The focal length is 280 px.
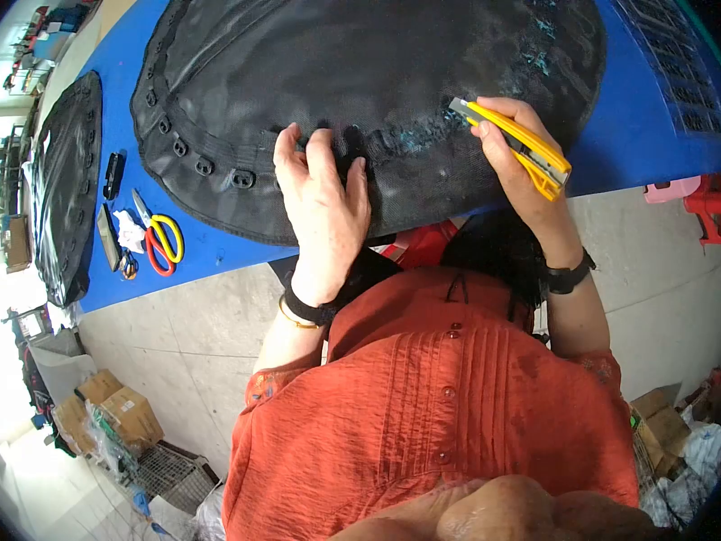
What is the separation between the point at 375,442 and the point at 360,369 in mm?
68

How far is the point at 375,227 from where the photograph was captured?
0.318 m

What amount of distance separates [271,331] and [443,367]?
0.735ft

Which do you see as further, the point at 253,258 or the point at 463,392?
the point at 253,258

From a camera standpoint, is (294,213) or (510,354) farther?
(294,213)

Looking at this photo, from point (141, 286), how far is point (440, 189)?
1.962 feet

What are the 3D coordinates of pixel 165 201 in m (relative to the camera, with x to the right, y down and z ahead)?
(-0.342, -0.121, 0.388)

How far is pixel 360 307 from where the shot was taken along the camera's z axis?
1.410 feet

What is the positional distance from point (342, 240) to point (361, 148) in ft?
0.391

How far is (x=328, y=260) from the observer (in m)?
0.277

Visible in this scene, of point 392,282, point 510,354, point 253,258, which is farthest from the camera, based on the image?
point 392,282

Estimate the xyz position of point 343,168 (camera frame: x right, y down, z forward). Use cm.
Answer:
(-2.0, -12.2, 31.4)

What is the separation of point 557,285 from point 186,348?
1929mm

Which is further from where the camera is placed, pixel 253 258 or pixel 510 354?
pixel 253 258

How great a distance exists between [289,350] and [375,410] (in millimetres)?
165

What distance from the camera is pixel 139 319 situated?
5.704ft

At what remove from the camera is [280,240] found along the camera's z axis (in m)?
0.357

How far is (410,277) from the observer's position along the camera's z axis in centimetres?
43.0

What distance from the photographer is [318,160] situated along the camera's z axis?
24.1cm

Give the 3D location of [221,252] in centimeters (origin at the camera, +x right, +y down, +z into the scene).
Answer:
(-21.3, -2.6, 38.7)

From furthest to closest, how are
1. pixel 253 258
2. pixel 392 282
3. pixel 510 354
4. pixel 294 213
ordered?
1. pixel 392 282
2. pixel 253 258
3. pixel 294 213
4. pixel 510 354

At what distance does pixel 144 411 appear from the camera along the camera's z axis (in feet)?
6.443

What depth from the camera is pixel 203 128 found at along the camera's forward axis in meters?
0.345
